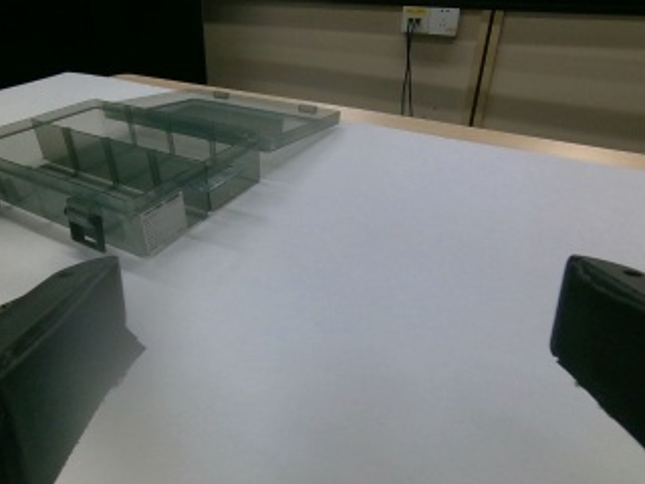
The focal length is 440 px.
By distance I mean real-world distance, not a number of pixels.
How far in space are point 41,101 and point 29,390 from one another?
23.93 inches

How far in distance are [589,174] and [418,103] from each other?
1287mm

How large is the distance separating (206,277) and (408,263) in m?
0.12

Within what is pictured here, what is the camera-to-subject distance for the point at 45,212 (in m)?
0.29

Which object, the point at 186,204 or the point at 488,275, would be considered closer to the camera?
the point at 488,275

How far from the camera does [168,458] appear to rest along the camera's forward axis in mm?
160

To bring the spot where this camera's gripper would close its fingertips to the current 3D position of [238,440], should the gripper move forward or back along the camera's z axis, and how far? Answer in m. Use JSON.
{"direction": "forward", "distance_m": 0.054}

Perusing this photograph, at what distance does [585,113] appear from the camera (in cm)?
138.4

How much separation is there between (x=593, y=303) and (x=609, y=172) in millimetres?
347

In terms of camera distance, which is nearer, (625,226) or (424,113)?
(625,226)

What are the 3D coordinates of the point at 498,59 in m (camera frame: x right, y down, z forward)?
(0.550, -0.572, 1.398)

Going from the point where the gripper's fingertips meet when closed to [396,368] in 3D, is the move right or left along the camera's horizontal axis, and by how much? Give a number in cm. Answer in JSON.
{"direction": "right", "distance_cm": 3.0}

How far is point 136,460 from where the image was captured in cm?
15.9

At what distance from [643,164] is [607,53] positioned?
43.15 inches

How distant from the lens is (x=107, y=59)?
110.6cm

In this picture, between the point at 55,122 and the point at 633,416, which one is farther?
the point at 55,122

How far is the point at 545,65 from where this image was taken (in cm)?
135.9

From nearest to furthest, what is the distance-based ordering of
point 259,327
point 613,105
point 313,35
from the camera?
point 259,327
point 613,105
point 313,35

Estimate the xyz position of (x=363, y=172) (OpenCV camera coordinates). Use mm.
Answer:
(33, -57, 363)

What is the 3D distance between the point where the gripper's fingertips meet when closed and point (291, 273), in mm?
143

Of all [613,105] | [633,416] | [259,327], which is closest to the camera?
[633,416]

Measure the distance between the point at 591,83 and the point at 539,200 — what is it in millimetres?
1275

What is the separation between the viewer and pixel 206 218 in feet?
0.99

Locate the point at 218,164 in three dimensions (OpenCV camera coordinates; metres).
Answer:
(-0.070, -0.052, 0.291)

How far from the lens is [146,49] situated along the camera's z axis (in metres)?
1.21

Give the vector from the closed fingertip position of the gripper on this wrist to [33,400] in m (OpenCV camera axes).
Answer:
(-0.043, 0.016, -0.054)

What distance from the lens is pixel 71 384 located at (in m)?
0.07
